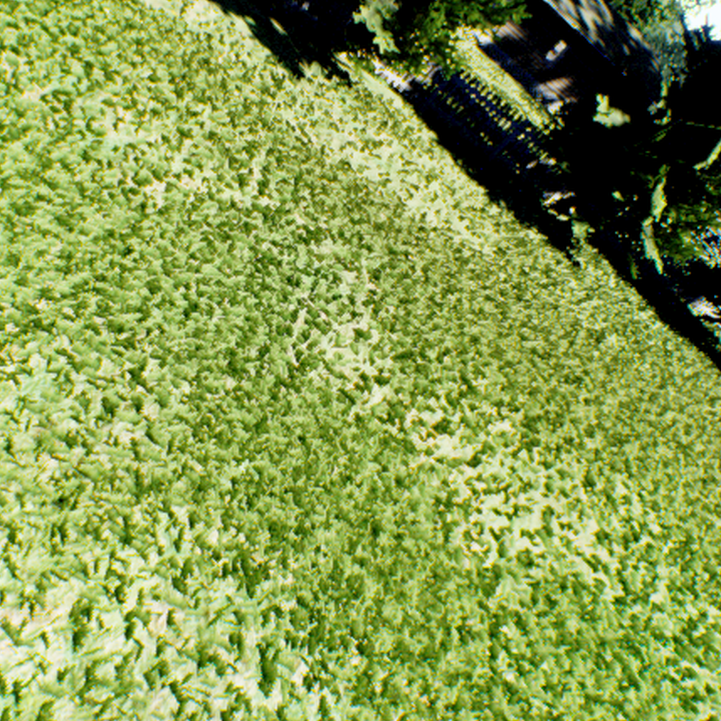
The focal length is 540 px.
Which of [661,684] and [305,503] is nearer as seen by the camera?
[305,503]

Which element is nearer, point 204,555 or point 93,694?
point 93,694

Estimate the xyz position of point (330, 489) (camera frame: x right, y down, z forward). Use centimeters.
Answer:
(-25, 92, 408)

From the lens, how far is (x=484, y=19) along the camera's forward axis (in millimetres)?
9723

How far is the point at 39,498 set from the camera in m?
2.71

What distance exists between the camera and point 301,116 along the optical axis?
26.3 ft

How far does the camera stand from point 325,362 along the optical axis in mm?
4945

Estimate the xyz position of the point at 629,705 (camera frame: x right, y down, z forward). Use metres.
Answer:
(2.13, 2.75, 5.12)

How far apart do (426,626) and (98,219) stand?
3844 mm

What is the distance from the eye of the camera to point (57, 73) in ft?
15.5

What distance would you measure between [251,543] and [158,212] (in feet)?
9.62

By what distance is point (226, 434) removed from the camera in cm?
374

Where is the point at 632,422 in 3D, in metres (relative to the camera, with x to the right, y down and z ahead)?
(4.10, 0.87, 9.09)

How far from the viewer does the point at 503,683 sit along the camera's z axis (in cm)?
430

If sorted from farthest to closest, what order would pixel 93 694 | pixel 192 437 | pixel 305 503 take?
1. pixel 305 503
2. pixel 192 437
3. pixel 93 694

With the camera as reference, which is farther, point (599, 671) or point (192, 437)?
point (599, 671)

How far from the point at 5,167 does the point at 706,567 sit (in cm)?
894

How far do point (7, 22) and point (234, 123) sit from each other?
8.75 feet

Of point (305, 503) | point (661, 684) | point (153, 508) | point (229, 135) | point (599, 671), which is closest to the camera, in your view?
point (153, 508)

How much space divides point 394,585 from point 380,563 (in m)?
0.16

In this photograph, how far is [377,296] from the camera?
6.29 meters

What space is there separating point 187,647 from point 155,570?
0.41m

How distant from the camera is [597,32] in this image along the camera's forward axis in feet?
107
